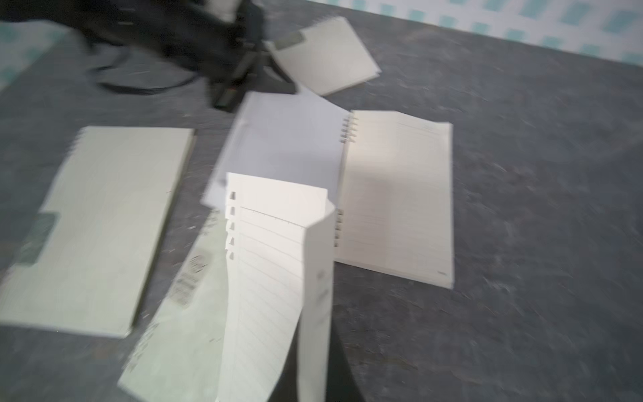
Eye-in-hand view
After the notebook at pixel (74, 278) and the thin white page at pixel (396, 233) trade places, the thin white page ends up on which side of where it started in the image, right or left? left
To make the thin white page bump the notebook by a sideways shove, should the shove go rightward or leftward, as the camera sees it? leftward
